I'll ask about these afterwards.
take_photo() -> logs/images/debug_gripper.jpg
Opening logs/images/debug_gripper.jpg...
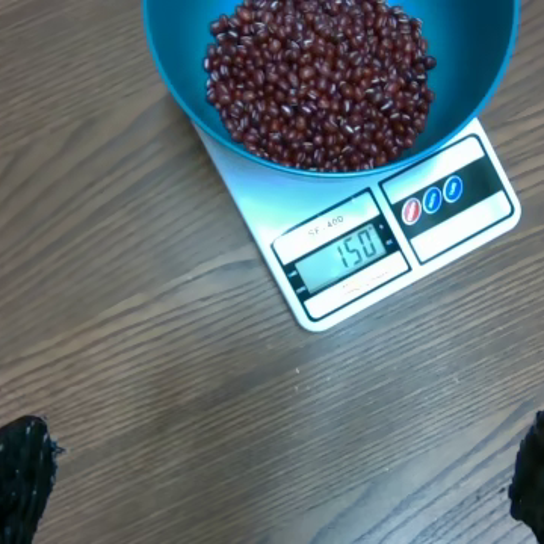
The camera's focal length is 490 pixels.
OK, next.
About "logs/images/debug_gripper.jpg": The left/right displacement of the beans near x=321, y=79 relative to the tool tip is 15 millimetres right.
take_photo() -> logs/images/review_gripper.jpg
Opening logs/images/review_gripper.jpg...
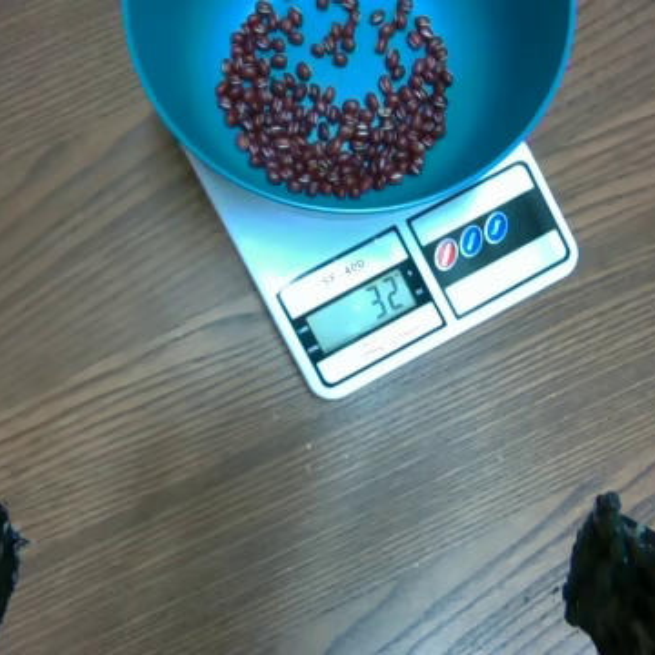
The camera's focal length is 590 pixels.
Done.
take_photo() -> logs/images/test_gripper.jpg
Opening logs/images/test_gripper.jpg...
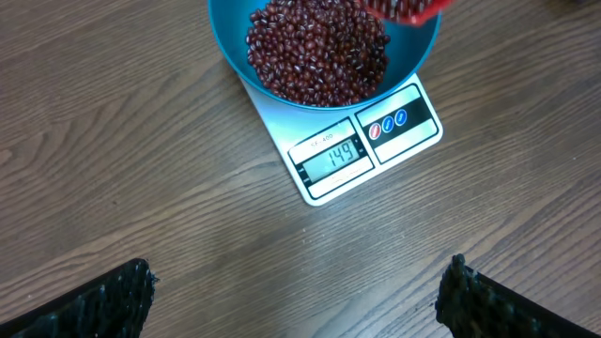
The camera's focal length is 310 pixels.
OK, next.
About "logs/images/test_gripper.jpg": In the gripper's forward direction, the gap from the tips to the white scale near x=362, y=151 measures 199 millimetres.
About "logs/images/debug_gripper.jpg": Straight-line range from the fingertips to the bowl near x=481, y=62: 215 millimetres.
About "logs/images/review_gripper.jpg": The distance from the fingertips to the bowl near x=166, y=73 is 206 millimetres.
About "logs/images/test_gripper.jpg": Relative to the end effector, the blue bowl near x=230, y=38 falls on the left.
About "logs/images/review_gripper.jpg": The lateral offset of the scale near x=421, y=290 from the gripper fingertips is 58 millimetres right.
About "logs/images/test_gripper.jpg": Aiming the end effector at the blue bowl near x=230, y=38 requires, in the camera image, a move up.
